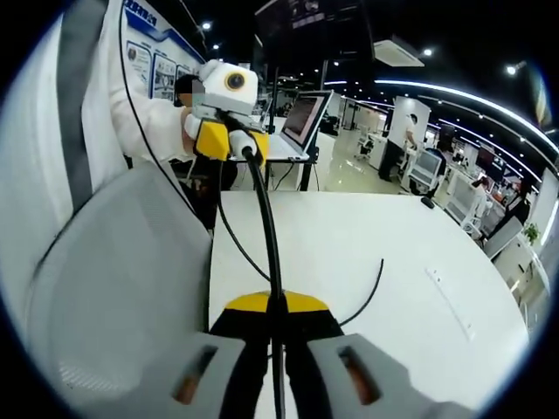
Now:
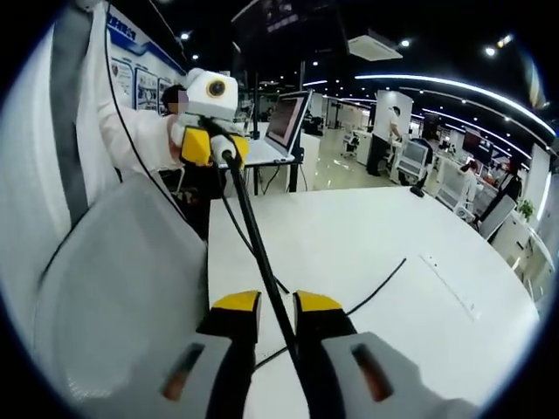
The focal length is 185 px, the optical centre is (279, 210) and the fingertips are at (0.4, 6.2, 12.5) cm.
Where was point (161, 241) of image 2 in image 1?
[166, 231]
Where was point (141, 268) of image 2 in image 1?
[144, 258]
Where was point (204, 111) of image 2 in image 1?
[221, 104]
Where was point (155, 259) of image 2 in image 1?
[158, 250]
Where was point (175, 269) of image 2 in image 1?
[179, 260]
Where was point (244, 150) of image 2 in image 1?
[265, 148]
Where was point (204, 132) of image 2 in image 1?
[222, 125]
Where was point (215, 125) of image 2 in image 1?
[232, 119]
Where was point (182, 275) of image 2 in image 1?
[186, 266]
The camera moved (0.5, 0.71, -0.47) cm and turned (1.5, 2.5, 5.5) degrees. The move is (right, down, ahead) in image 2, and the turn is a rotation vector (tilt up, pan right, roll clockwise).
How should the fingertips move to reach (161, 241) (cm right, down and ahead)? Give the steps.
In image 1: (166, 231)
Lens distortion: too large to triangulate
Estimated depth ≈ 28.1 cm
Right of the camera ≈ -21.5 cm
Down from the camera ≈ 5.6 cm
Offset = (right, down, depth) − fingertips = (-21.5, 5.6, 28.1) − (0.4, 6.2, 12.5) = (-21.9, -0.6, 15.6) cm
Would the fingertips close on that exact spot? no
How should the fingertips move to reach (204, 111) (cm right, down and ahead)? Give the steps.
In image 1: (221, 104)
Lens distortion: too large to triangulate
Estimated depth ≈ 19.6 cm
Right of the camera ≈ -9.5 cm
Down from the camera ≈ -12.7 cm
Offset = (right, down, depth) − fingertips = (-9.5, -12.7, 19.6) − (0.4, 6.2, 12.5) = (-9.9, -18.9, 7.1) cm
Would the fingertips close on that exact spot? no
